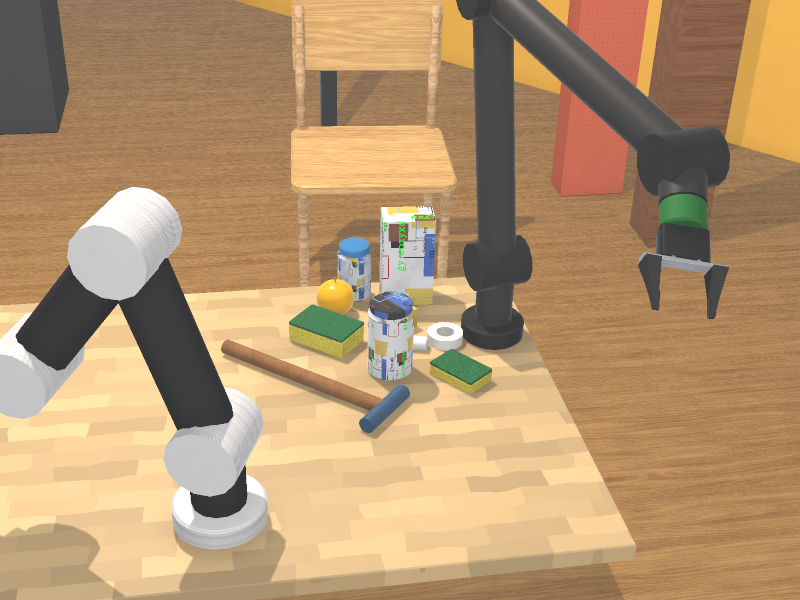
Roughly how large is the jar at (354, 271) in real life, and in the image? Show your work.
Real span ≈ 11.9 cm
Endpoints: (354, 237), (354, 301)
Apparent span = 301 - 237 = 64 px
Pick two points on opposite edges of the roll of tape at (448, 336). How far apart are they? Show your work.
Real span ≈ 6.1 cm
Endpoints: (427, 336), (462, 336)
Apparent span = 462 - 427 = 35 px
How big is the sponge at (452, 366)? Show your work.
Real span ≈ 9.6 cm
Endpoints: (435, 358), (485, 383)
Apparent span = √((485 - 435)² + (383 - 358)²) = 56 px
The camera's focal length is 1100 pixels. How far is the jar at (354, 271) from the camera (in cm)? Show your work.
Distance from the camera = focal length × real span / apparent span = 1100 × 11.9 / 64 = 204.5 cm
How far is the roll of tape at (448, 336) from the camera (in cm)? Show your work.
Distance from the camera = focal length × real span / apparent span = 1100 × 6.1 / 35 = 191.7 cm
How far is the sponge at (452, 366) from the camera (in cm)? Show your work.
Distance from the camera = focal length × real span / apparent span = 1100 × 9.6 / 56 = 188.6 cm
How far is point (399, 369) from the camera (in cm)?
181.7
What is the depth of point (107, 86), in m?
4.772
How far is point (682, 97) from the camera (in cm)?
333.8
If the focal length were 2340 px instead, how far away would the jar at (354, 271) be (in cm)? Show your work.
Distance from the camera = focal length × real span / apparent span = 2340 × 11.9 / 64 = 435.1 cm
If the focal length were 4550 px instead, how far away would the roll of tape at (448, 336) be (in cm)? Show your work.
Distance from the camera = focal length × real span / apparent span = 4550 × 6.1 / 35 = 793.0 cm
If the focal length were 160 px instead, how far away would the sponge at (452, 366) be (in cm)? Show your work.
Distance from the camera = focal length × real span / apparent span = 160 × 9.6 / 56 = 27.4 cm
